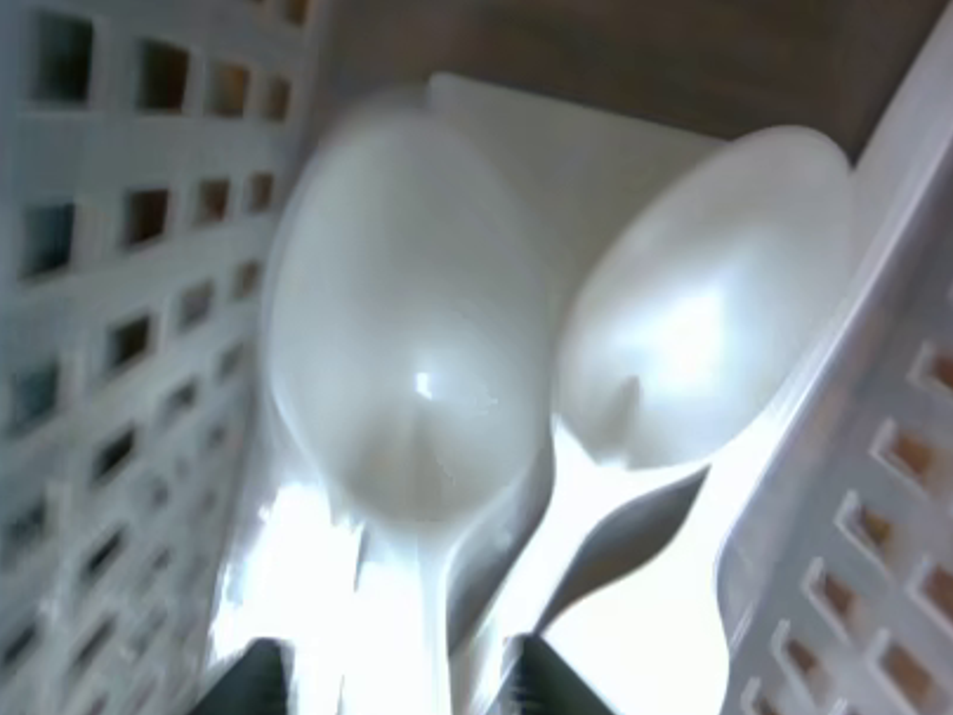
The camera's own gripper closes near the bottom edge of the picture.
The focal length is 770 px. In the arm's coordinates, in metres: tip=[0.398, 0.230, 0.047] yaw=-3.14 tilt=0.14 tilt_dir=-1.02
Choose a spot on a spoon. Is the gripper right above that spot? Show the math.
Spoon: pixel (406, 352)
Where the gripper would land: (407, 521)
Error right in the picture ≈ 0.000 m
Error up in the picture ≈ 0.032 m
Picture right, in the arm's axes = (cos(yaw), sin(yaw)) = (cos(-3.14), sin(-3.14)) = (-1.000, -0.002)
Picture up, in the arm's axes = (-sin(yaw), cos(yaw)) = (0.002, -1.000)
Move = error right · picture right + error up · picture up = 0.000 · (-1.000, -0.002) + 0.032 · (0.002, -1.000) = (0.000, -0.032) m
Target = tip + move = (0.398, 0.230) + (0.000, -0.032) = (0.398, 0.198) m
Distance to move = √(0.000² + (-0.032)²) = 0.032 m
Lined up (within 0.02 m)? 0.032 ≥ 0.02, so no
